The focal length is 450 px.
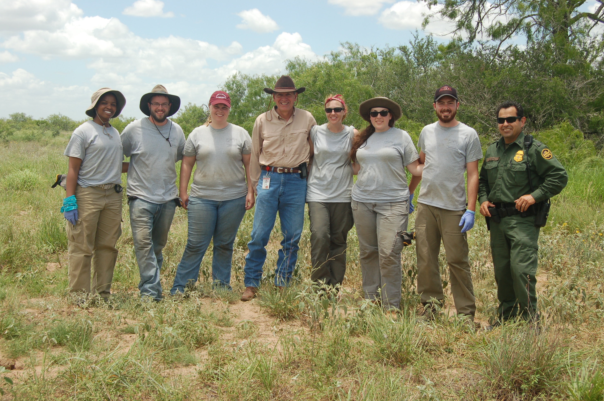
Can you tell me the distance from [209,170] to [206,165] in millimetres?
63

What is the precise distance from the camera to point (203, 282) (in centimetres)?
479

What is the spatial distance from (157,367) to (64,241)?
3880 millimetres

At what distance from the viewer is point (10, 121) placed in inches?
1273

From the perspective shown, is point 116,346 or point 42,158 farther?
point 42,158

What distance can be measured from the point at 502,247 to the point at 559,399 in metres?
1.48

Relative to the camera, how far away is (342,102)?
4.30 m

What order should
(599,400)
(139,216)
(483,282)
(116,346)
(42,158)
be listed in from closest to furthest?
1. (599,400)
2. (116,346)
3. (139,216)
4. (483,282)
5. (42,158)

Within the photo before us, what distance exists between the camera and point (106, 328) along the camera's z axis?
12.3 ft

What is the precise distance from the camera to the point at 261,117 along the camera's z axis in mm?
4644

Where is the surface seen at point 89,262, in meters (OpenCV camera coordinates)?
(-2.02, 0.60, 4.29)

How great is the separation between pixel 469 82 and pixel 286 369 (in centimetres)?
1316

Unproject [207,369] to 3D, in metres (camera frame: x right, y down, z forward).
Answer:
(-0.63, 1.13, 3.02)

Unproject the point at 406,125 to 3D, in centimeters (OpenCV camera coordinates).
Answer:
(308, -222, 1324)

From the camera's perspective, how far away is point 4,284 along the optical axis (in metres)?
4.81

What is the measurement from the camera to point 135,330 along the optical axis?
145 inches

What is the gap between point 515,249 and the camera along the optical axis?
364 cm

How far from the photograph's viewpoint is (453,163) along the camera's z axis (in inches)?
152

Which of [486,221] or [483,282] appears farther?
[483,282]

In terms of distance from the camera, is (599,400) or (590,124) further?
(590,124)

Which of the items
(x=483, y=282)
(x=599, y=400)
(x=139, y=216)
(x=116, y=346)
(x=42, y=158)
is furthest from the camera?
(x=42, y=158)

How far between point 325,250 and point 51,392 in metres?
2.55

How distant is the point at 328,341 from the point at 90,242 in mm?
2515
